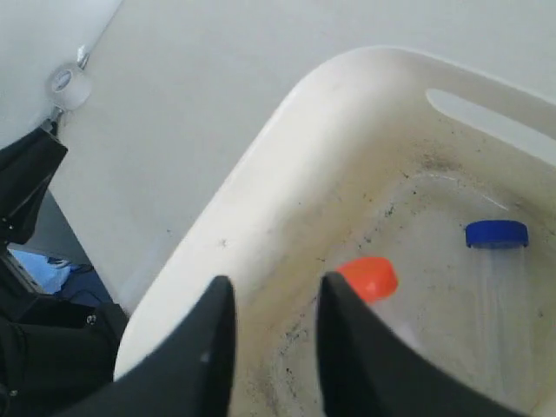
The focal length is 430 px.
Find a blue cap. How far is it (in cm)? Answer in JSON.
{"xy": [495, 233], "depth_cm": 27.2}
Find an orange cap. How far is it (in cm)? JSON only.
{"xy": [369, 278], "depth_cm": 30.6}
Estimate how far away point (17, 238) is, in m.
0.313
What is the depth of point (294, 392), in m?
0.319
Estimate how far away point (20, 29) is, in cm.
61.6
